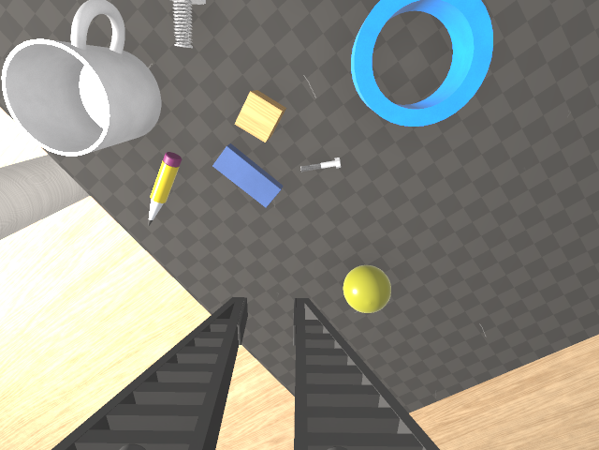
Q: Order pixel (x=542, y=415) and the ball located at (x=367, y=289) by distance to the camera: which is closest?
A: the ball located at (x=367, y=289)
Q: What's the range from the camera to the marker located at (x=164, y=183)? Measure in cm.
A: 35.4 cm
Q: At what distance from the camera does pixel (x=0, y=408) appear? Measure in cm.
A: 183.3 cm
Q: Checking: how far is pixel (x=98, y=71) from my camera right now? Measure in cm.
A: 25.3 cm
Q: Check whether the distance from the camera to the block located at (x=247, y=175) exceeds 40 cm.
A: no
